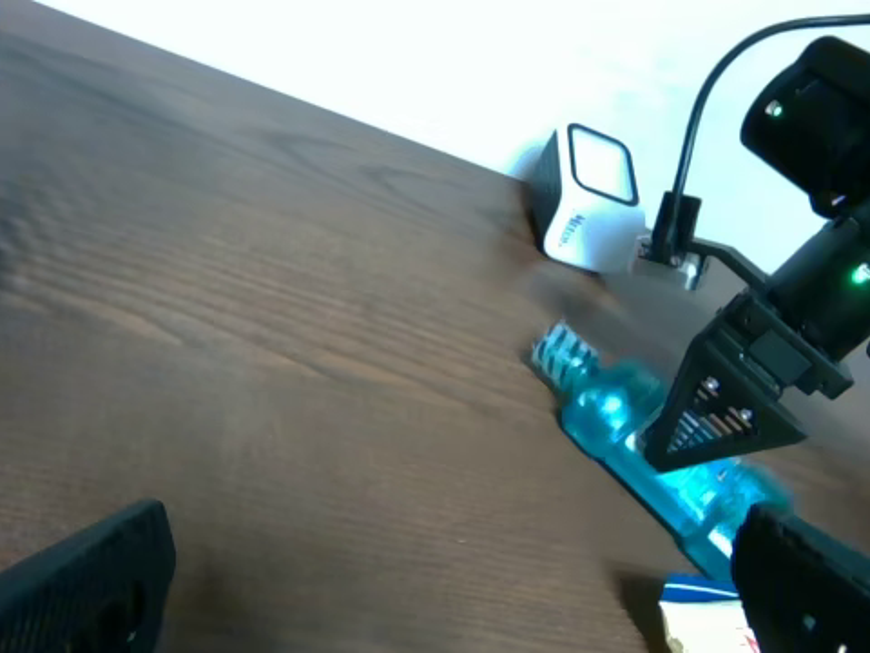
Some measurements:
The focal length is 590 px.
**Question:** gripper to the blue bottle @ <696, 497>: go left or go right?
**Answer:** Right.

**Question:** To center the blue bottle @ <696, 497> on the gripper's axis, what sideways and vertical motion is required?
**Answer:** Right: 13.7 cm, then down: 15.3 cm.

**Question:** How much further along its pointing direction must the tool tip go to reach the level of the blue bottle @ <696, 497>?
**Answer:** 17.9 cm.

